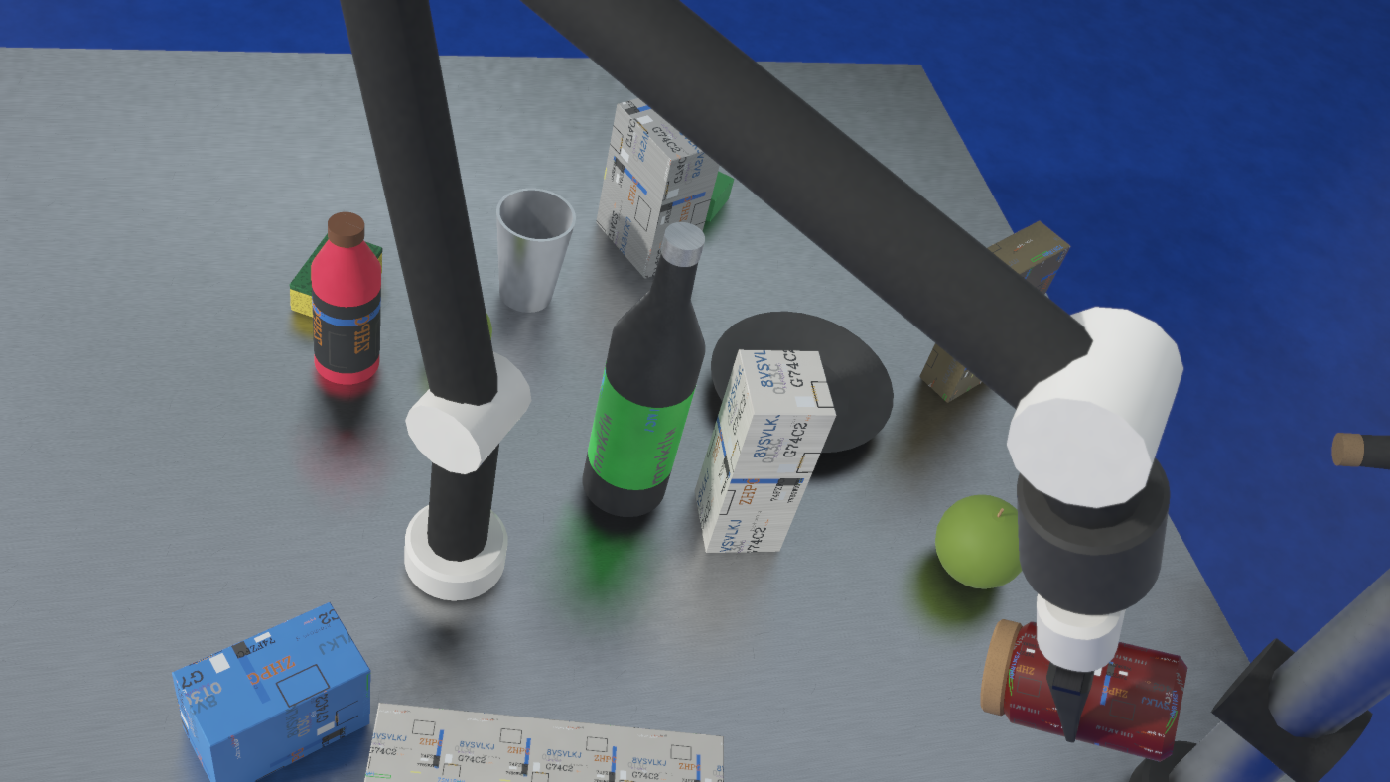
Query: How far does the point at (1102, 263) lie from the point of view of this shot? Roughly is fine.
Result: 2.5 m.
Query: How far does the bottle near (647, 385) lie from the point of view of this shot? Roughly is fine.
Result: 1.0 m.
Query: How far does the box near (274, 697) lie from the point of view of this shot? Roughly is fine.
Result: 0.9 m.
